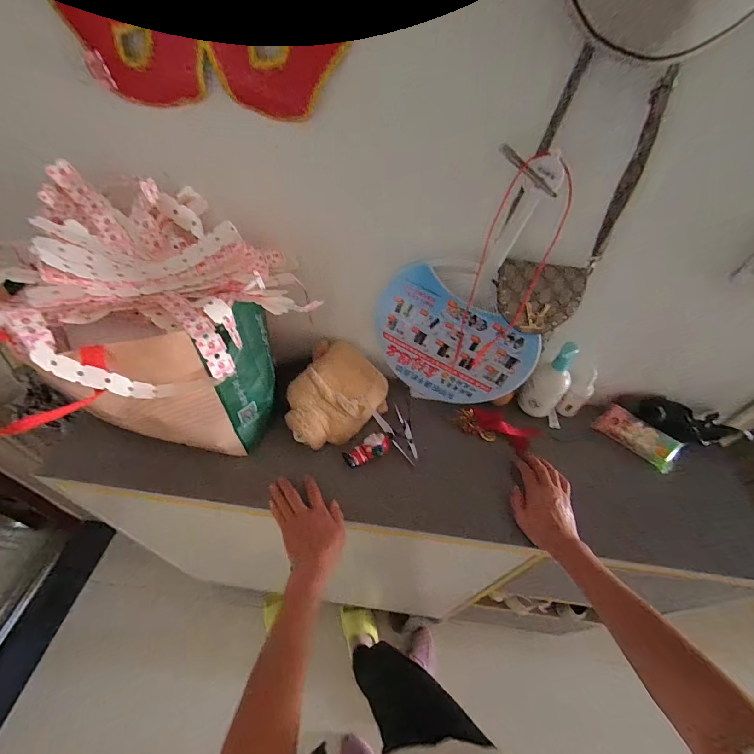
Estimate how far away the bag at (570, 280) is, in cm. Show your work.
Opposite edges: (661, 74), (559, 326)
Physical size ≈ 32.2 cm
Apparent size = √((661 − 559)² + (326 − 74)²) = 272 px
Focal length ≈ 350 px
Depth = focal length × physical size ÷ apparent size = 350 × 32.2 ÷ 272 = 41.4 cm
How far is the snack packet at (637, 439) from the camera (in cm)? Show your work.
Opposite edges: (602, 412), (675, 461)
Physical size ≈ 16.3 cm
Apparent size = √((675 − 602)² + (461 − 412)²) = 88 px
Depth = focal length × physical size ÷ apparent size = 350 × 16.3 ÷ 88 = 64.8 cm
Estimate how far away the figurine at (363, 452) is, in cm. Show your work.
Opposite edges: (347, 464), (388, 437)
Physical size ≈ 8.3 cm
Apparent size = √((388 − 347)² + (464 − 437)²) = 49 px
Depth = focal length × physical size ÷ apparent size = 350 × 8.3 ÷ 49 = 59.3 cm
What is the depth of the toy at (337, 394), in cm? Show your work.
Opposite edges: (337, 340), (337, 445)
Physical size ≈ 19.1 cm
Apparent size = 445 − 340 = 105 px
Depth = focal length × physical size ÷ apparent size = 350 × 19.1 ÷ 105 = 63.7 cm
